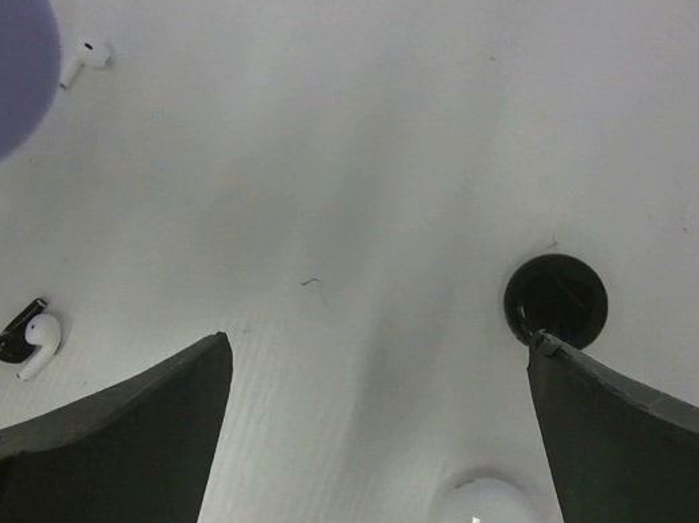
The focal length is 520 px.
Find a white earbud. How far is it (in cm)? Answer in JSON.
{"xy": [44, 329], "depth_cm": 24.8}
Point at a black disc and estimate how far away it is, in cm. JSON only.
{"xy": [553, 296], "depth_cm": 24.4}
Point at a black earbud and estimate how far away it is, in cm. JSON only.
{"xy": [12, 349], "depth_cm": 24.7}
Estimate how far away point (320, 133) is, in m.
0.274
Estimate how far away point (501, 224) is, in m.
0.269
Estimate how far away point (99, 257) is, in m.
0.261
